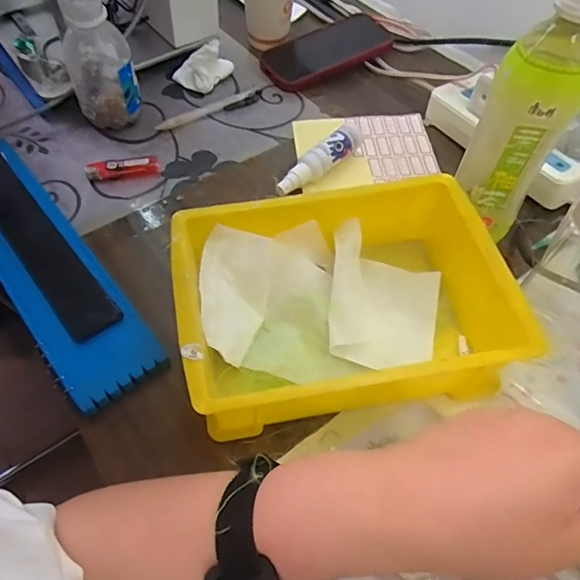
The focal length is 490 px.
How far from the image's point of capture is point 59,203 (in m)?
0.504

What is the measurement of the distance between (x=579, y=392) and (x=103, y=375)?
14.85 inches

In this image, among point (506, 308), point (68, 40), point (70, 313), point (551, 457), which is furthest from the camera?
point (68, 40)

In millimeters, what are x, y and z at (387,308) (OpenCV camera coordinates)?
(81, 17, 417)

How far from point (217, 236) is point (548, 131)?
0.257m

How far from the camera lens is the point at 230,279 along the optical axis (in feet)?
1.326

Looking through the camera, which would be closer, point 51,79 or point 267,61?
point 51,79

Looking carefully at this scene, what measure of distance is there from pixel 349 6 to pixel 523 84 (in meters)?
0.462

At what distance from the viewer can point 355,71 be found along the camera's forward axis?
2.090 feet

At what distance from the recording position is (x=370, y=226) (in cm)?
45.3

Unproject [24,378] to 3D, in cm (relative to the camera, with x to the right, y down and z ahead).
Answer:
(-60.9, 20.3, 107.0)

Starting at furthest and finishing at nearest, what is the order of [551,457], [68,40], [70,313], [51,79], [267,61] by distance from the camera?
[267,61], [51,79], [68,40], [70,313], [551,457]

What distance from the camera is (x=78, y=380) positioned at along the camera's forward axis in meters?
0.372

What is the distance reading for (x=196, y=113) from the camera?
0.575 meters

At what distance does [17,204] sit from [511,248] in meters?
0.479

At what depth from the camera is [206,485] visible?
263 millimetres

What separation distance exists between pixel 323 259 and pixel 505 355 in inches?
6.76

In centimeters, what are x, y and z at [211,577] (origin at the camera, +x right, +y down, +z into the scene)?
(-3.8, 13.9, 22.5)

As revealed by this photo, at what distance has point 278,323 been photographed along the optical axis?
0.405m

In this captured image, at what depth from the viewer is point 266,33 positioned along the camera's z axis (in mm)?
654

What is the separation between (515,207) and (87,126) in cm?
45.6

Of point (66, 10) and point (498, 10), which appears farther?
point (498, 10)
